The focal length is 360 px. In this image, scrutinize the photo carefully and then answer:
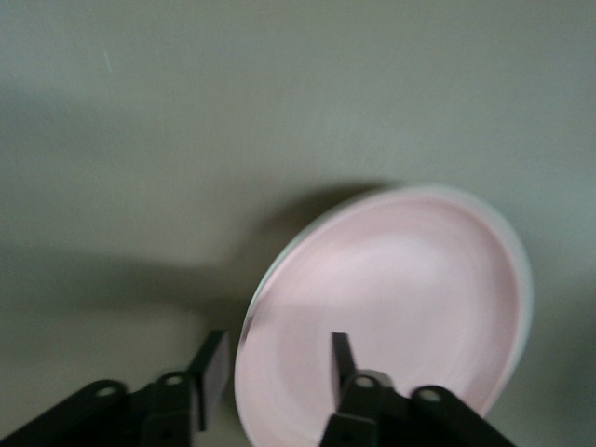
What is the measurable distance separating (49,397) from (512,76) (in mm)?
332

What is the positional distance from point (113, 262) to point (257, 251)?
7.8 centimetres

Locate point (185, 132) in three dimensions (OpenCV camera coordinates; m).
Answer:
(-0.060, -0.049, 0.186)

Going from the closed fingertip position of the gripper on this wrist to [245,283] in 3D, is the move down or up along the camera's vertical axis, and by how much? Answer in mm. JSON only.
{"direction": "up", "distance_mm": 29}

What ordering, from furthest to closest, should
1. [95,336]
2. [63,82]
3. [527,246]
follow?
[527,246] → [95,336] → [63,82]

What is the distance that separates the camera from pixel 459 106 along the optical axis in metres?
0.216

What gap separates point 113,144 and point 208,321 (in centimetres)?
11.0

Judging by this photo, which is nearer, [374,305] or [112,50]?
[112,50]

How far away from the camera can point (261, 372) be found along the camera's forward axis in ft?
0.646

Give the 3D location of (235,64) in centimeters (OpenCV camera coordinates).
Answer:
(-3.4, -8.3, 18.4)

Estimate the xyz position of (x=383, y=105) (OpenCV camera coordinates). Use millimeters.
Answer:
(47, -70, 207)

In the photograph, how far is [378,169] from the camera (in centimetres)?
21.5

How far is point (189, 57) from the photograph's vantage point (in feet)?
0.585

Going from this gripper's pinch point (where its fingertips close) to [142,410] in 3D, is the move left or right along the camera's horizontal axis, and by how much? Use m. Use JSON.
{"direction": "left", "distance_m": 0.038}

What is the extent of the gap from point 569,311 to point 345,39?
26.1 centimetres

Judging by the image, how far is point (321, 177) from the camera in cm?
20.8

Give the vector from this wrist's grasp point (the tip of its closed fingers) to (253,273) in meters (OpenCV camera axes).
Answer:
(-0.017, -0.035, 0.048)

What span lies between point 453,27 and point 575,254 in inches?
7.41

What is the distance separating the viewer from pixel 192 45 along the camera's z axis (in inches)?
6.97

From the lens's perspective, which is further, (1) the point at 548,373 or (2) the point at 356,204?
(1) the point at 548,373

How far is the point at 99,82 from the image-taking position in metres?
0.172

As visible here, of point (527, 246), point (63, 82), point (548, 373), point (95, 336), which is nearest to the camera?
point (63, 82)

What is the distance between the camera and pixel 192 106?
0.184m

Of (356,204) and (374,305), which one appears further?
(374,305)

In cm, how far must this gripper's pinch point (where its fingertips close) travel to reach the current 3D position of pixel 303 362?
4.7

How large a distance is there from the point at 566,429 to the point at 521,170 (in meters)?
0.235

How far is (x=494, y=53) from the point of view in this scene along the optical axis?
0.703ft
